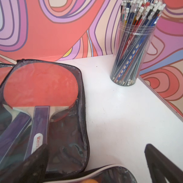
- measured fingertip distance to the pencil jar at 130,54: 23 cm
